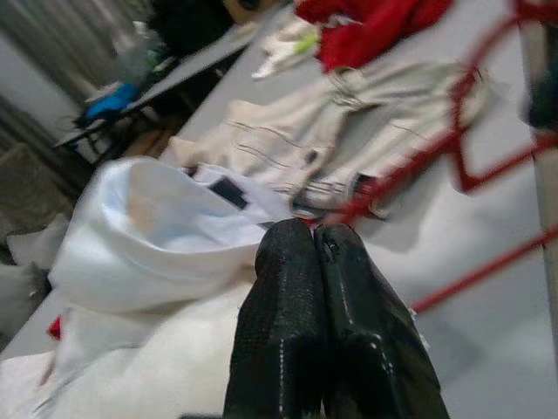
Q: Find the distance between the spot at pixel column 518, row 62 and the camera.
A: around 14.4 in
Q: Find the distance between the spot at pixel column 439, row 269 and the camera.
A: around 10.2 in
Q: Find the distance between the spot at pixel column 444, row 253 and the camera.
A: around 10.4 in
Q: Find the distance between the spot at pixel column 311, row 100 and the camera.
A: around 16.7 in
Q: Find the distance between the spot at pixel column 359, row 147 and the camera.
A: around 14.6 in
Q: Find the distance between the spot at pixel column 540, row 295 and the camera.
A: around 8.4 in
